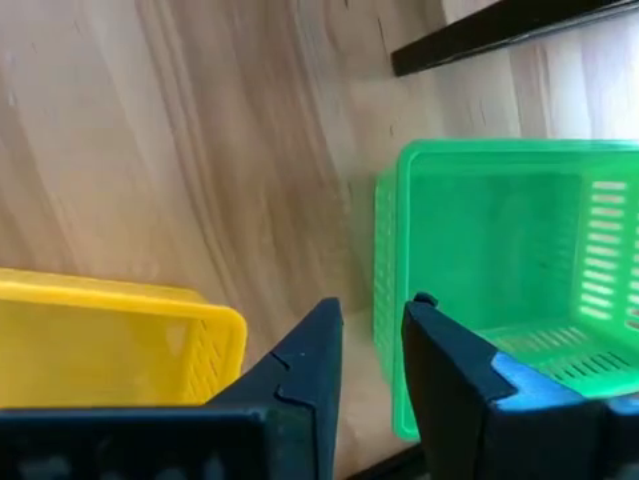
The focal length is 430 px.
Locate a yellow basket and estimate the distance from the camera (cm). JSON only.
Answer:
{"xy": [60, 340], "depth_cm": 18.0}

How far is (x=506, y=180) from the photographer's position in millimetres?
223

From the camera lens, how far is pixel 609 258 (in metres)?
0.226

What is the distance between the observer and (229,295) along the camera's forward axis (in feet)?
0.649

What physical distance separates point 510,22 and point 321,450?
0.438ft

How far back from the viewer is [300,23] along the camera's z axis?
0.184 meters

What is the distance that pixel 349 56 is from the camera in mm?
193

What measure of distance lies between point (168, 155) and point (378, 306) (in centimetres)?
11.4

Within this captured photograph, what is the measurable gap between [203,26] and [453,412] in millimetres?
169

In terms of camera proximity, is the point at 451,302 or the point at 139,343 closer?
the point at 139,343

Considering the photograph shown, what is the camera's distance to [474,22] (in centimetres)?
14.2

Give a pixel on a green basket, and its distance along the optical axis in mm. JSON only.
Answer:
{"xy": [541, 254], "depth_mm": 237}

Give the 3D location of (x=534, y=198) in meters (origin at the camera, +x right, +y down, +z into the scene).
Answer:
(0.116, -0.023, 0.229)

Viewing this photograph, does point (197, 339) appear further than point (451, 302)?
No

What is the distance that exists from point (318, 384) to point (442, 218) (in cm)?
16.9

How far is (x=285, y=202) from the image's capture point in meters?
0.197

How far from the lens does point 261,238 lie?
7.76 inches

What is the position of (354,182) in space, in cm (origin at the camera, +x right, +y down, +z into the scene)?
(1.7, -2.7, 20.4)

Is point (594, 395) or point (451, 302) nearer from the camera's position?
point (594, 395)
